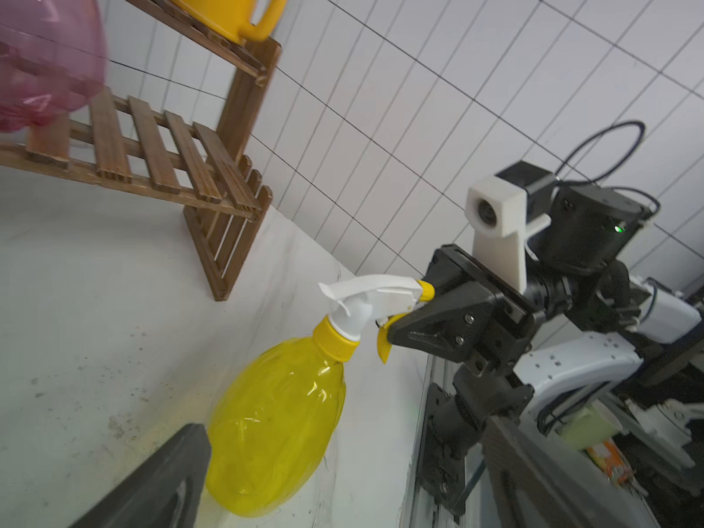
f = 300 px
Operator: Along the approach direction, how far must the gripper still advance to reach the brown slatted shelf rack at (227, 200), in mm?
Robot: 268
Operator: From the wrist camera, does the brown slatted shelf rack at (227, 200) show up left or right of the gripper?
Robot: left
